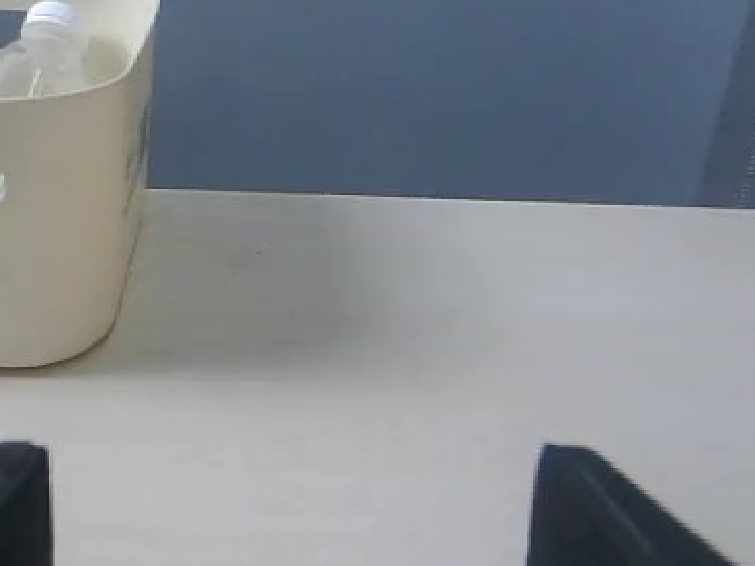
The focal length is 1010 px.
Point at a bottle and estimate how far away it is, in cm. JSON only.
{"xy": [44, 62], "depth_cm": 60.5}
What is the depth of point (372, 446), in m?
0.45
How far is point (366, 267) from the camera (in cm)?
59.7
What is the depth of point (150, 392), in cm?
47.7
